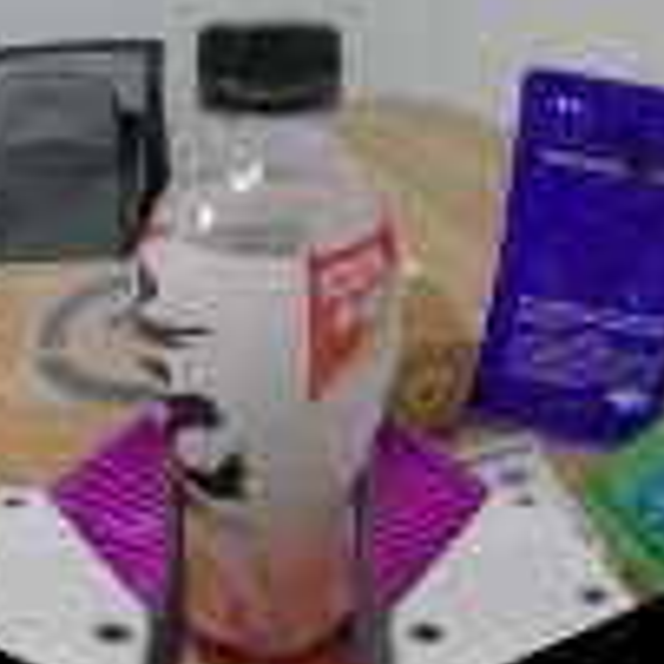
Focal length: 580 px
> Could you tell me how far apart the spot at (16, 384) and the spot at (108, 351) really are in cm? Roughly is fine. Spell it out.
Seven centimetres
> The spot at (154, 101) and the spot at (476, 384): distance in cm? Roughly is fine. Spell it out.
Ninety-six centimetres
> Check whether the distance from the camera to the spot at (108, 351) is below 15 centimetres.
No
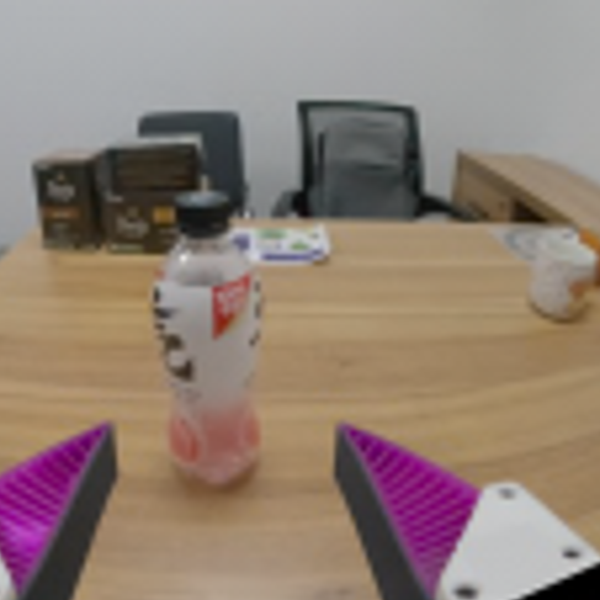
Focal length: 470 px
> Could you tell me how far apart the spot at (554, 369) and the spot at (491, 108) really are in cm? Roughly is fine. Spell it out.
One hundred seventy-two centimetres
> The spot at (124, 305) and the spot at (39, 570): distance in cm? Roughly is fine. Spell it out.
Fifty centimetres
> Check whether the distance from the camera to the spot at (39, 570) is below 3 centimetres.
No
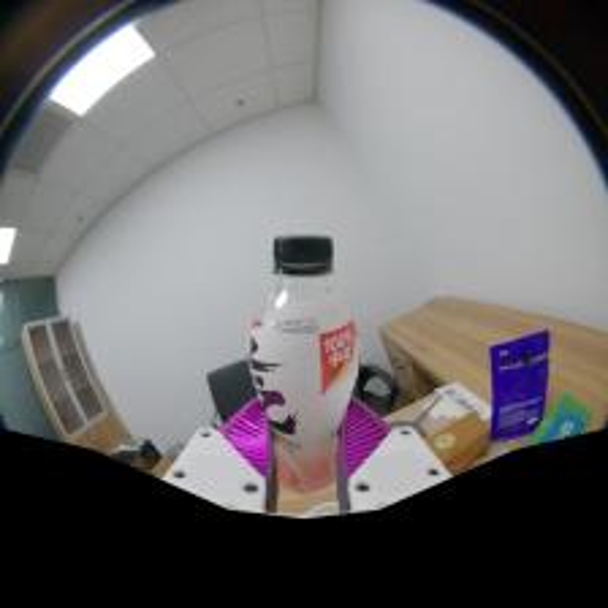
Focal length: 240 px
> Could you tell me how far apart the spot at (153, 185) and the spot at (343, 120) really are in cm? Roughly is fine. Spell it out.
One hundred sixty-three centimetres
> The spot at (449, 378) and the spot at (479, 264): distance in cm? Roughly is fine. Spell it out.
Sixty centimetres
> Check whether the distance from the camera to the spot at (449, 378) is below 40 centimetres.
No
